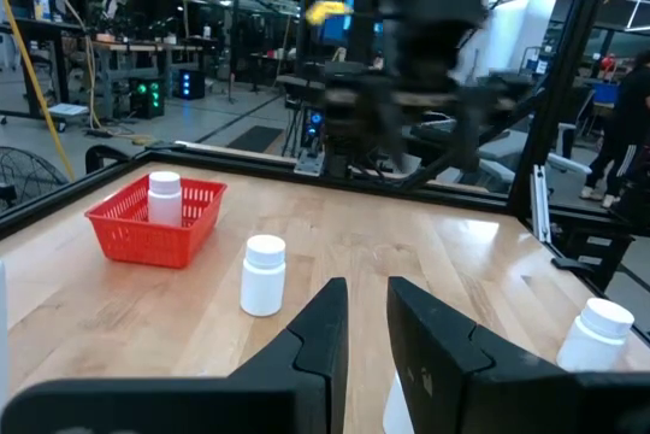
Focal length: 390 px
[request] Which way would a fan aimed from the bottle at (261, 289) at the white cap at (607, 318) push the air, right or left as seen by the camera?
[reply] right
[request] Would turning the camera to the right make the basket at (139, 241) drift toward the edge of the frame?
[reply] yes
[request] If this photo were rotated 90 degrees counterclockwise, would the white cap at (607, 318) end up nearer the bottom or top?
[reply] top
